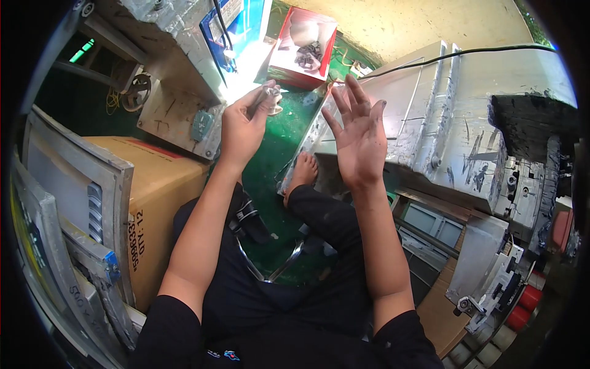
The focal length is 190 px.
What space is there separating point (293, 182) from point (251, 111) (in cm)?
47.0

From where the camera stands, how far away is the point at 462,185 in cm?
19.8

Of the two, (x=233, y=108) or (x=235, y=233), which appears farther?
(x=235, y=233)

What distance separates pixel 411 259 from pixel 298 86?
89.3 cm

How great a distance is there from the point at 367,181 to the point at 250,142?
17.9 centimetres

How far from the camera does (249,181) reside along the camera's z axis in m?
0.85

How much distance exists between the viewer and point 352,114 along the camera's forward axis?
0.28m

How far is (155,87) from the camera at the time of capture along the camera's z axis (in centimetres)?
53.8

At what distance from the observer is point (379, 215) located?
265mm

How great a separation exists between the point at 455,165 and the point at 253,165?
2.571 feet

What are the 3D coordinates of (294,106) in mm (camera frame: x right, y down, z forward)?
(-19, -384, 838)

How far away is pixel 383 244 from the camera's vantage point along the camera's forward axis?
0.907 feet

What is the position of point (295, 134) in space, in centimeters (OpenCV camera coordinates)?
(-1.6, -24.9, 86.6)

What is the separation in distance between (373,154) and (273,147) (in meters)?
0.67

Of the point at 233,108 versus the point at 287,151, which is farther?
the point at 287,151

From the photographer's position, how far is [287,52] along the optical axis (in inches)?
25.45

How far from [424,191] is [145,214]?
0.57m

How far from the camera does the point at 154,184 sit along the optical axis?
306mm

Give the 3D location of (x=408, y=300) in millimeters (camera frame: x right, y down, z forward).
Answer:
(211, 217, 270)

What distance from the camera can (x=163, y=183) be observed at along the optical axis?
1.124 feet
